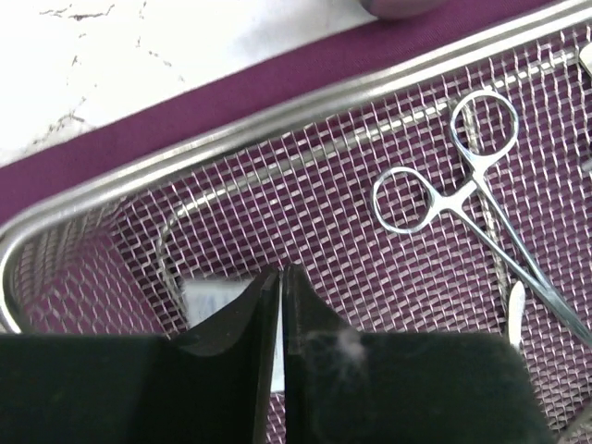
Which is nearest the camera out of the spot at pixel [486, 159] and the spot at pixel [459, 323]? The spot at pixel [486, 159].
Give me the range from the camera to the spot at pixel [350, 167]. About 15.9 centimeters.
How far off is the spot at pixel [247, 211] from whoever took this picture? About 16.0 centimeters.
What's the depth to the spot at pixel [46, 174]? About 15.1 centimeters.
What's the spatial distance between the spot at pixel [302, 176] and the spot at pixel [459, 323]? About 11.2 centimeters.
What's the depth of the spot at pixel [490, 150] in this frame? About 15.9 centimeters.
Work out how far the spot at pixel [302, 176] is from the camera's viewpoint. About 15.8 centimeters.
